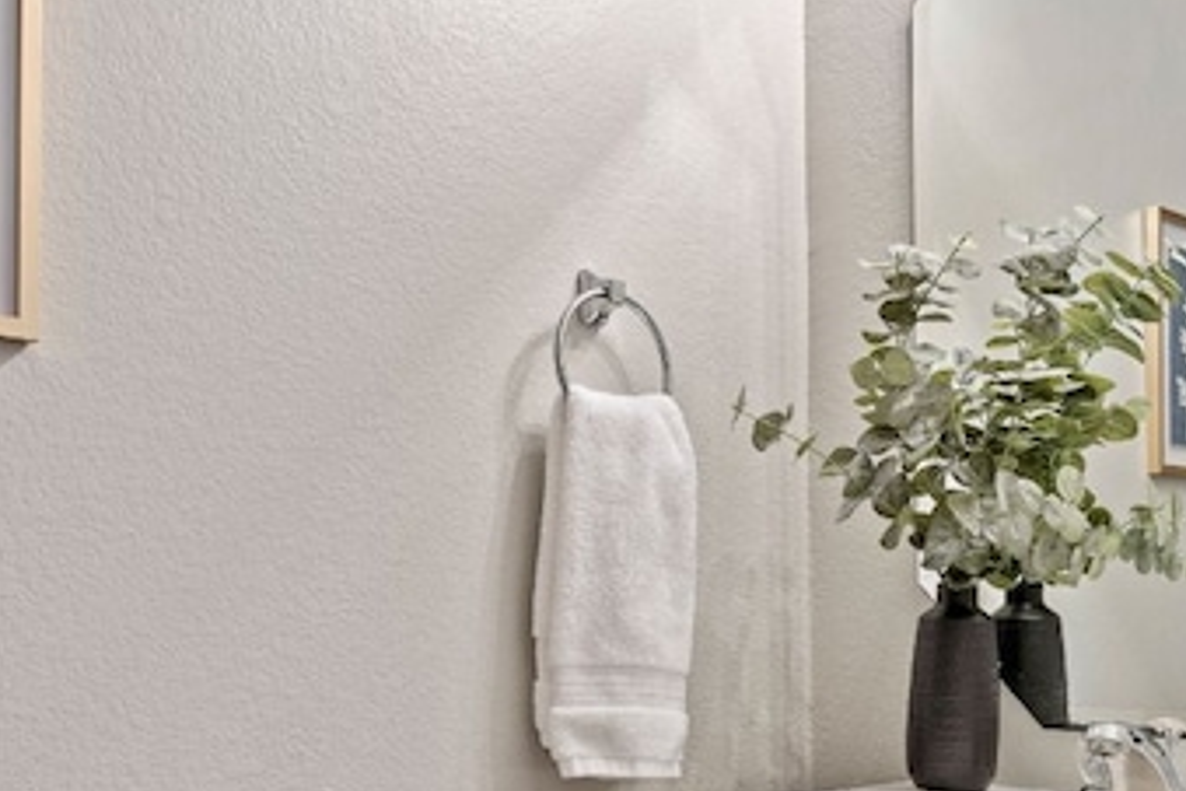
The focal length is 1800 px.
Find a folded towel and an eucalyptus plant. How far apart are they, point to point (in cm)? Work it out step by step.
Folded towel: pixel (613, 586), depth ≈ 150.1 cm
Eucalyptus plant: pixel (1002, 414), depth ≈ 149.2 cm
Difference in the image plane ≈ 35.2 cm
Depth difference = 150.1 − 149.2 = 0.9 cm
Total distance = √(difference in the image plane² + depth difference²) = √(35.2² + 0.9²) = 35.2 cm
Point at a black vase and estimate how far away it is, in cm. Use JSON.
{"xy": [953, 698], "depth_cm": 153.4}
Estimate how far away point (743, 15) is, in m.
1.74
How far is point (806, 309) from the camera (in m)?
1.80
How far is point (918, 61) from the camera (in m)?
1.74
